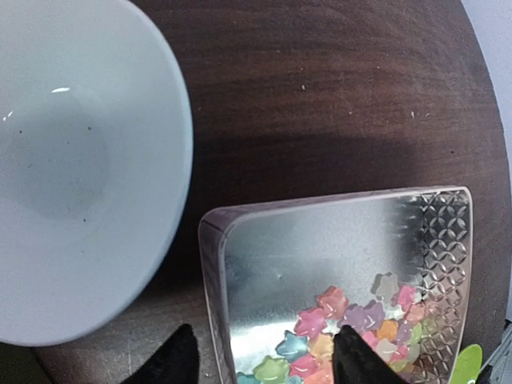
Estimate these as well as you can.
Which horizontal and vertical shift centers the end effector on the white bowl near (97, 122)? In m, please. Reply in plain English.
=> Aligning the claw with the white bowl in the end effector's frame takes 0.08 metres left and 0.08 metres up.
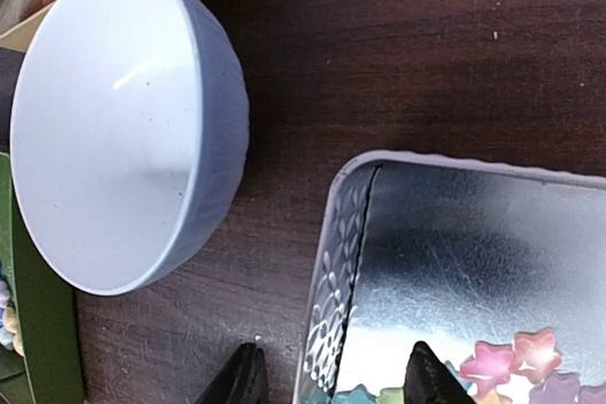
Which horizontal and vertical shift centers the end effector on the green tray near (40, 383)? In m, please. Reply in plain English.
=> Aligning the claw with the green tray in the end effector's frame takes 0.18 metres left and 0.11 metres down.
